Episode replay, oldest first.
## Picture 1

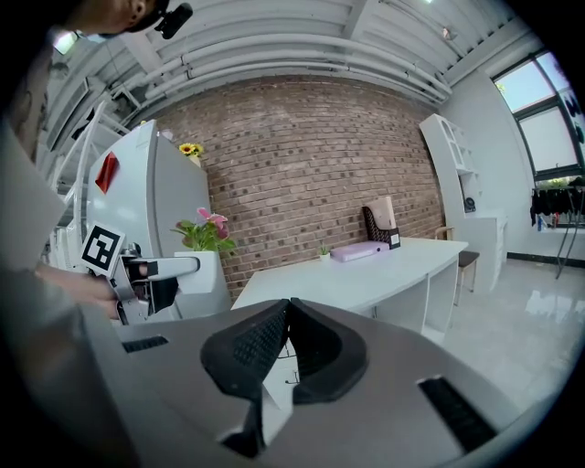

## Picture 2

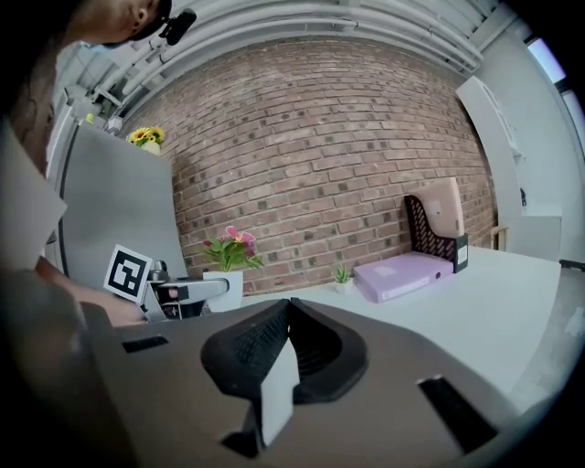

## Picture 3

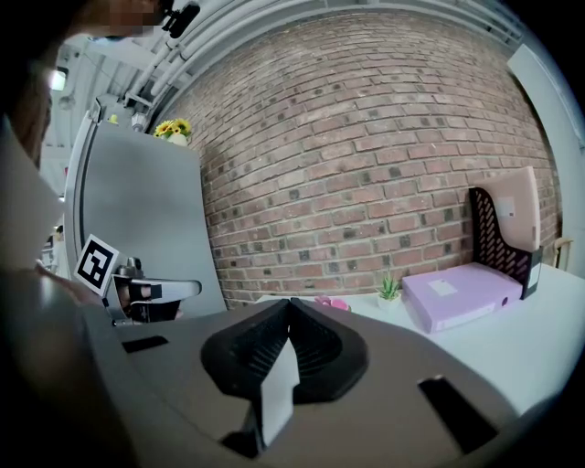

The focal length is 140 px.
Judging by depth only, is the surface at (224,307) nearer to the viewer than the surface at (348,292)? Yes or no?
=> no
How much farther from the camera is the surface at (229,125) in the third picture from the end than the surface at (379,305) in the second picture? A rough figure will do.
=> 569 mm
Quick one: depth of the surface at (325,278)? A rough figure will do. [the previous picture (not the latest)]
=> 600 mm
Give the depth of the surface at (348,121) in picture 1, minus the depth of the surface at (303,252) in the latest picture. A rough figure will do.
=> 499 mm
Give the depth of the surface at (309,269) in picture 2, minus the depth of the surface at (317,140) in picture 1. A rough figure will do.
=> -388 mm
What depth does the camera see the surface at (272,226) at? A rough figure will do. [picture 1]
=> 961 mm
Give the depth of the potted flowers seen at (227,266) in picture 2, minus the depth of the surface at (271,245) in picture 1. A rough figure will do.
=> -725 mm
